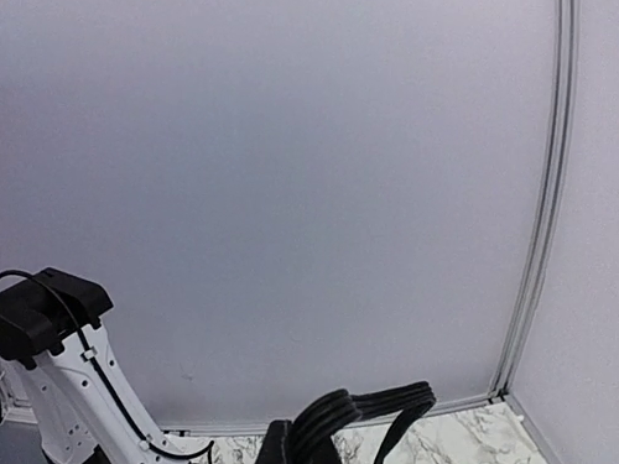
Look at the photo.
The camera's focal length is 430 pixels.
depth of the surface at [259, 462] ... 0.074 metres
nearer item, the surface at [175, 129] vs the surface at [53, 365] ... The surface at [53, 365]
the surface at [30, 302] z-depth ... 0.331 metres
